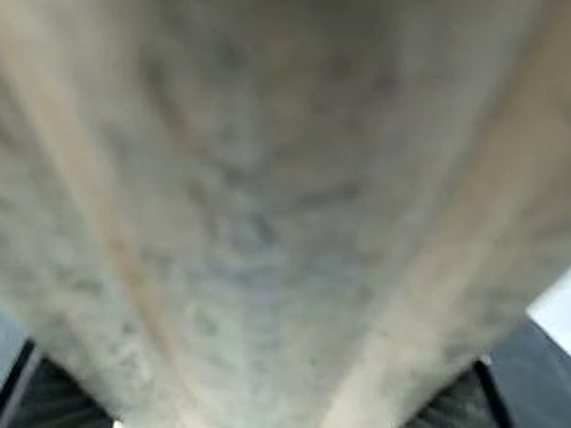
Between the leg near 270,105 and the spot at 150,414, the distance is five centimetres.
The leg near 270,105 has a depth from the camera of four centimetres.
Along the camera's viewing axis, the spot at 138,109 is four centimetres out.
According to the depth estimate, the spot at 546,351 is six centimetres from the camera.
